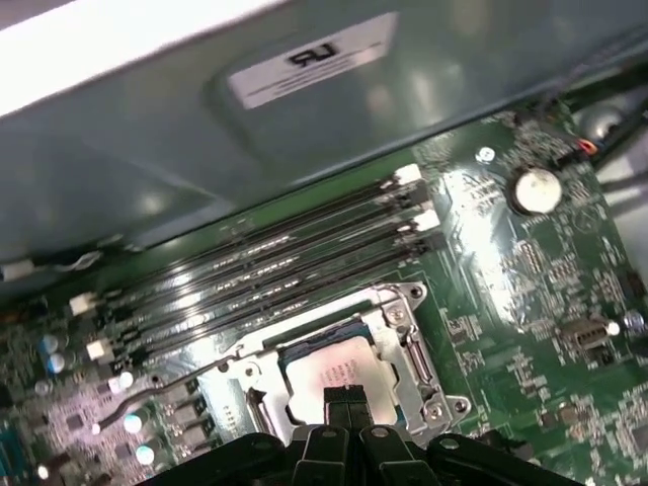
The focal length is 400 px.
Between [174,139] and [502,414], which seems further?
[502,414]

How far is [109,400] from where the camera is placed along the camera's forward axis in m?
0.184

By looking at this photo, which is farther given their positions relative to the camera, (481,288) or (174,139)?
(481,288)

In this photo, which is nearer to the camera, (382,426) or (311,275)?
(382,426)

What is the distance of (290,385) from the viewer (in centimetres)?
17.7

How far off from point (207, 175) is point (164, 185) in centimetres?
1.2

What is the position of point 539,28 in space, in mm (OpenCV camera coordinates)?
(55, -55, 101)

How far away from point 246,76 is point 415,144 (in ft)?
0.420

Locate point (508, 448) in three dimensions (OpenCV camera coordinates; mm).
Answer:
(82, 88, 174)

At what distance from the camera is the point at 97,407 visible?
18.4 centimetres

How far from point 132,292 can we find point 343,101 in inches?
5.35

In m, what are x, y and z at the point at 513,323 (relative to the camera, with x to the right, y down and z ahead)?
(0.087, 0.035, 0.182)

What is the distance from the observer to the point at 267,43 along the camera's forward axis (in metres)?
0.061

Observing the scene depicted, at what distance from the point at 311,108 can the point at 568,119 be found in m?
0.145

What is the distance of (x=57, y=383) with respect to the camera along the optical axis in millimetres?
185

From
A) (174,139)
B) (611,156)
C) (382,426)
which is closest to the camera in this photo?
(174,139)

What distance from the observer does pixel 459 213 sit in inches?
7.17

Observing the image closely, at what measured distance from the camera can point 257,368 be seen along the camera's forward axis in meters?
0.178

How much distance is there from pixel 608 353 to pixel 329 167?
0.146 m

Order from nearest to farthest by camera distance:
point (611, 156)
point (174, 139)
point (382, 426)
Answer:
1. point (174, 139)
2. point (382, 426)
3. point (611, 156)

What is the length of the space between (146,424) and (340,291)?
0.109 meters

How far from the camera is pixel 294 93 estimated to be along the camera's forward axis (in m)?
0.083

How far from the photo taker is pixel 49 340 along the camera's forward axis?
17.7cm
